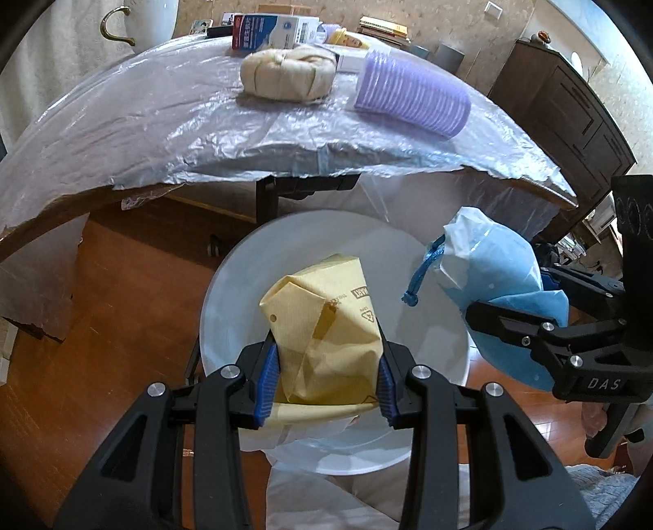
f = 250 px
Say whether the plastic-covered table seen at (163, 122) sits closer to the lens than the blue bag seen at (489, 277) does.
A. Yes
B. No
A
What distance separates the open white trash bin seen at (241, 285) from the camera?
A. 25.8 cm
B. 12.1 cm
A
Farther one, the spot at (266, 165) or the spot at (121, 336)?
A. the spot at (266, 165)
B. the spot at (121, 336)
B
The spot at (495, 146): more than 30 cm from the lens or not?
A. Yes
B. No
B
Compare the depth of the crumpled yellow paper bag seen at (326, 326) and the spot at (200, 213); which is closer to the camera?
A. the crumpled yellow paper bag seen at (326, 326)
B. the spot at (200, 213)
A
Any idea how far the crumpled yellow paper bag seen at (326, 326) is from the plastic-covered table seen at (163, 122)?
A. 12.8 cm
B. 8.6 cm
A
